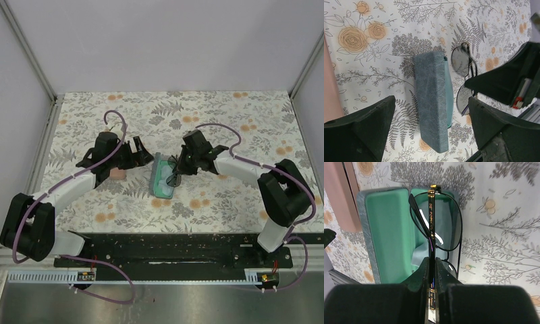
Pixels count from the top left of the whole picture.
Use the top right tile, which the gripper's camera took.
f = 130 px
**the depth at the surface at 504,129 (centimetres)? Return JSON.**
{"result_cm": 7.3}

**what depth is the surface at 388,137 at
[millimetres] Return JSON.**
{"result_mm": 237}

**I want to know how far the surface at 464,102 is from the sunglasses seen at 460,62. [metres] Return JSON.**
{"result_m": 0.106}

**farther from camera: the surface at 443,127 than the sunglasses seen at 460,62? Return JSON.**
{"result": false}

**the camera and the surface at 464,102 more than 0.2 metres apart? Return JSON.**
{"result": true}

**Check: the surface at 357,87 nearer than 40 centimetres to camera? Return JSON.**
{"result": true}

